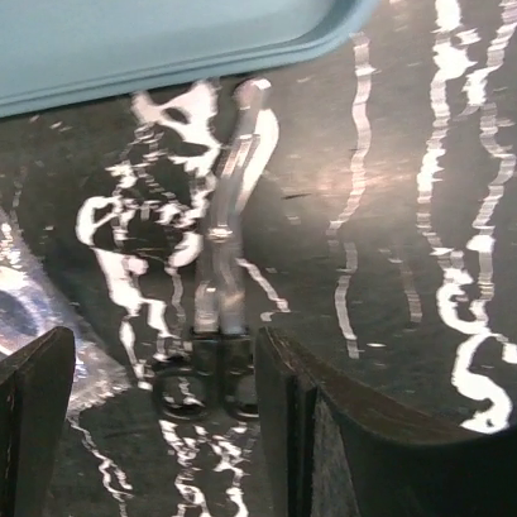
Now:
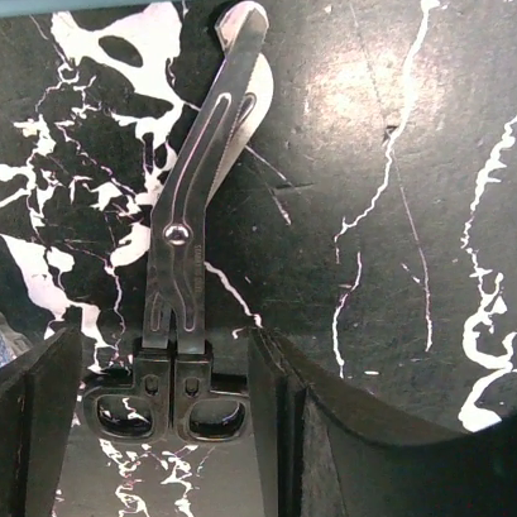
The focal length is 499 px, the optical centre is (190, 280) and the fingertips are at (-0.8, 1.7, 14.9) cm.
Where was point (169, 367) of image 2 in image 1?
[216, 348]
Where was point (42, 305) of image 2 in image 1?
[121, 303]
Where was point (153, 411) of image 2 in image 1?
[206, 391]
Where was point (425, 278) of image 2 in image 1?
[400, 259]
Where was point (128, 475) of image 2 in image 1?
[187, 464]
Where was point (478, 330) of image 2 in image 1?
[454, 300]
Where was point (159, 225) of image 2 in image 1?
[206, 229]
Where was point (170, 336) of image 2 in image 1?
[215, 321]
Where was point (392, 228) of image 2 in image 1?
[369, 222]
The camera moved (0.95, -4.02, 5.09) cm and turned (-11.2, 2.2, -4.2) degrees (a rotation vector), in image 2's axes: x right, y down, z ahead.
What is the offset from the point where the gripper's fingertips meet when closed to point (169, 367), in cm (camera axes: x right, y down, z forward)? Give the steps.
In image 1: (216, 348)
Lens distortion: small
Corrected for the turn = (216, 348) rotated by (11.2, -2.2, 4.2) degrees = (195, 251)
Shift in y = 251 - 367 = -116 px
Pixels from centre = 251 - 280 = -29 px
Depth = (focal length × move down - pixels from centre × move ahead) / shift = (499 × (-4.02) - (-29) × 5.09) / (-116) = (-2005.98 - (-147.61)) / (-116) = -1858.37 / (-116) = 16.0 cm
Right of the camera = (x - centre x) × depth / focal length = (169 - 190) × 16.0 / 499 = -0.7 cm
Down from the camera = (y - centre y) × depth / focal length = (367 - 280) × 16.0 / 499 = 2.8 cm
Offset = (right, down, depth) - fingertips = (-0.7, 2.8, 16.0) - (-0.8, 1.7, 14.9) = (0.1, 1.1, 1.1) cm
If I closed now, would that point be between the fingertips? maybe
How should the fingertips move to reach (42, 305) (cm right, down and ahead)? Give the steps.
In image 1: (121, 303)
Lens distortion: small
Corrected for the turn = (121, 303) rotated by (11.2, -2.2, 4.2) degrees = (103, 199)
Shift in y = 199 - 305 = -106 px
Pixels from centre = 199 - 280 = -81 px
Depth = (focal length × move down - pixels from centre × move ahead) / shift = (499 × (-4.02) - (-81) × 5.09) / (-106) = (-2005.98 - (-412.29)) / (-106) = -1593.69 / (-106) = 15.0 cm
Right of the camera = (x - centre x) × depth / focal length = (42 - 190) × 15.0 / 499 = -4.4 cm
Down from the camera = (y - centre y) × depth / focal length = (305 - 280) × 15.0 / 499 = 0.8 cm
Offset = (right, down, depth) - fingertips = (-4.4, 0.8, 15.0) - (-0.8, 1.7, 14.9) = (-3.6, -0.9, 0.1) cm
If I closed now, would that point be between the fingertips? maybe
